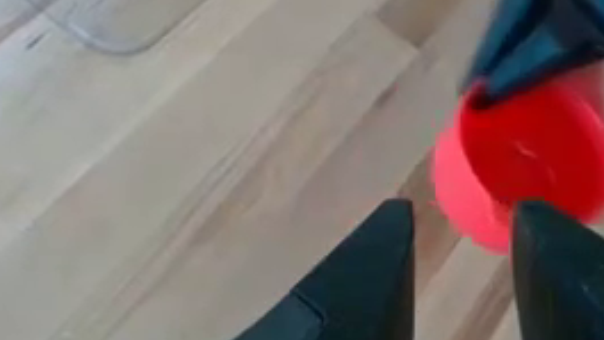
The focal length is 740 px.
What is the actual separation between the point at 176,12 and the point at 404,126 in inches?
6.04

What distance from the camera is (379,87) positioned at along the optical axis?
0.452 meters

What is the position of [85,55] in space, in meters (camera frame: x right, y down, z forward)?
(-0.120, -0.065, 0.431)

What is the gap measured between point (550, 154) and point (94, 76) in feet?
0.835

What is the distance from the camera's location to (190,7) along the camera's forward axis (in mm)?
455

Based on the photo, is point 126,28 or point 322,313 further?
point 126,28

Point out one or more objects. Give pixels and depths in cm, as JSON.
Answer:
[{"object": "red cup", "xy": [532, 160], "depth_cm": 31.1}]

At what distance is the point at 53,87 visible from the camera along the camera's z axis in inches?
16.56

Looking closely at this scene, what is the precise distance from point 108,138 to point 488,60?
8.37 inches

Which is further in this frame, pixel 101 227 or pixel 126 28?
pixel 126 28

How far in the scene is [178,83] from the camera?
43.3cm

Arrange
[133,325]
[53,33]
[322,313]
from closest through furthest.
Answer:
[322,313]
[133,325]
[53,33]

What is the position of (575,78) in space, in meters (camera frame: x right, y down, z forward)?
(0.121, -0.040, 0.313)

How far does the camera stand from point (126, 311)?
1.244 ft

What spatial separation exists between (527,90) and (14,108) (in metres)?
0.269

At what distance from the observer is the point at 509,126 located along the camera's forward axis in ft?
1.030

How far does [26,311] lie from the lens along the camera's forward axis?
373mm

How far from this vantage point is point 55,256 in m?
0.385
